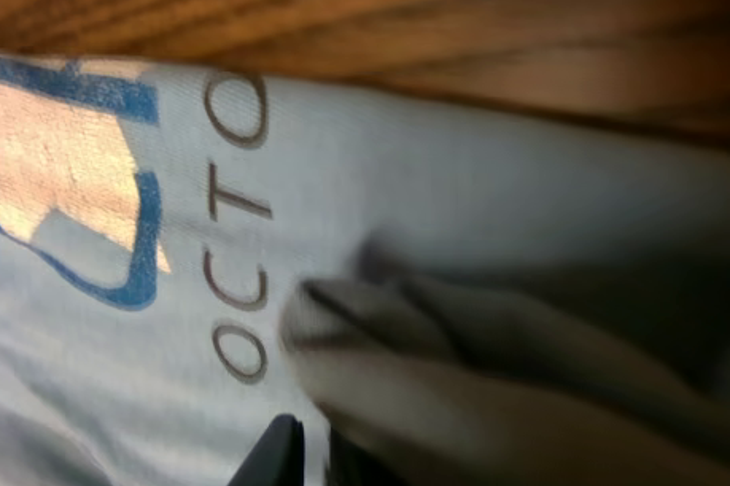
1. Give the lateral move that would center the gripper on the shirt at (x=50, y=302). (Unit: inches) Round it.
Left: 3 inches.
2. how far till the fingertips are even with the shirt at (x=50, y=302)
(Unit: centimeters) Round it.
Approximately 6 centimeters.
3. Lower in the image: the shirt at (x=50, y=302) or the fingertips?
The fingertips.
